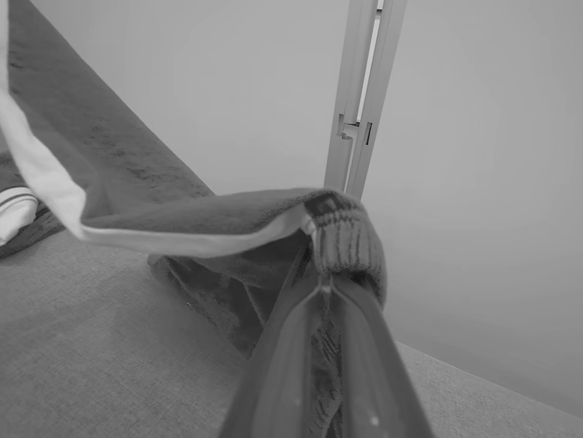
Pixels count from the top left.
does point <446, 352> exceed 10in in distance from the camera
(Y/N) Y.
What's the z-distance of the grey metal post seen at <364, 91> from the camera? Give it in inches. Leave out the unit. 17.7
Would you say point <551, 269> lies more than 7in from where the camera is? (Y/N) Y.
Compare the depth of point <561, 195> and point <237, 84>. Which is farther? point <237, 84>
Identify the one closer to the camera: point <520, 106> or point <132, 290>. point <132, 290>
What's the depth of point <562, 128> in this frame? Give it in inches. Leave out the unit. 13.5
